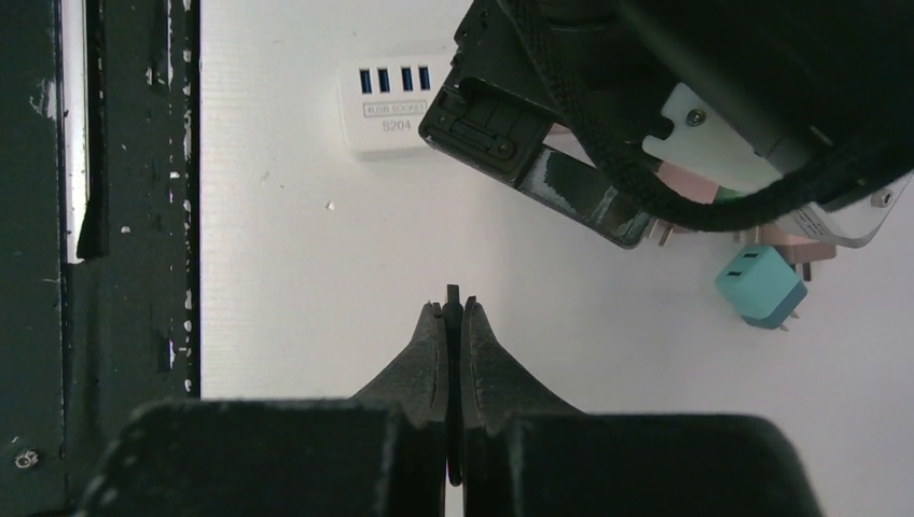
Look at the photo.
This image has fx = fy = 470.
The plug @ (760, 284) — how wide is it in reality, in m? I'd estimate 0.052 meters.
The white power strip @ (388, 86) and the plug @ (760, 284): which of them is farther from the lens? The plug.
